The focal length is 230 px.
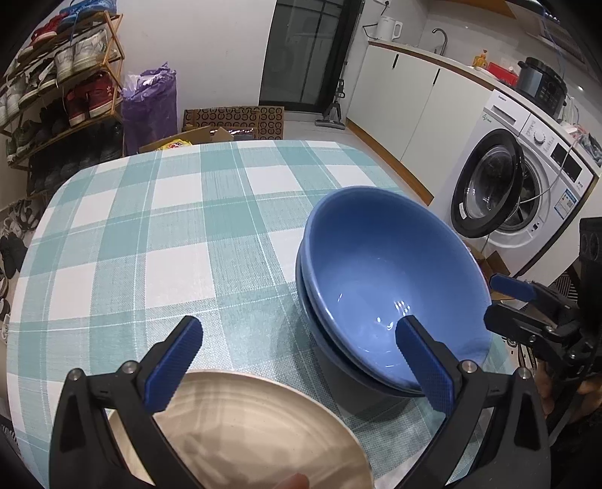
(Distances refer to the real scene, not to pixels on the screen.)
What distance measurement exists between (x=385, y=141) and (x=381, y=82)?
1.600 ft

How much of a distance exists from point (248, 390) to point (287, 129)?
5.780ft

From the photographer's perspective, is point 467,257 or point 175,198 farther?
point 175,198

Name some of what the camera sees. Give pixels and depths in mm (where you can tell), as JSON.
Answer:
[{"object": "purple bag", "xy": [150, 109], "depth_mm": 548}, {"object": "beige plate", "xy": [256, 425], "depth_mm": 136}, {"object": "checked table", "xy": [169, 233], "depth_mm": 251}, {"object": "washing machine", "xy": [527, 180]}, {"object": "shoe rack", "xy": [63, 87]}]

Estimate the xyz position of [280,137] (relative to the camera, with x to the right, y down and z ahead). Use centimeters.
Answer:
(-9.8, -57.1, 107.9)

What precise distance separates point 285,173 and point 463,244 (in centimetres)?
29.2

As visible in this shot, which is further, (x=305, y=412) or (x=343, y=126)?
(x=343, y=126)

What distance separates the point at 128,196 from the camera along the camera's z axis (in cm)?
27.6

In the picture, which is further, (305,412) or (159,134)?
(159,134)

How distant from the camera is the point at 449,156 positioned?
100.5 cm

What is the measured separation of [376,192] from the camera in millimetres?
190

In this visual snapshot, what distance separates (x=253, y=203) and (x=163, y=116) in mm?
723

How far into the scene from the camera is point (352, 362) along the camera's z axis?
104mm

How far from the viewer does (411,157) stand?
1283 mm

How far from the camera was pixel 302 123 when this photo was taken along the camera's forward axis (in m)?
1.721

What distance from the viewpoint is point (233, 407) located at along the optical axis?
0.459ft

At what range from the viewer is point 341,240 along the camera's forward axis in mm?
192

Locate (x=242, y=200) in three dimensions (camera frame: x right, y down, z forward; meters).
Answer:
(-0.079, -0.069, 0.311)
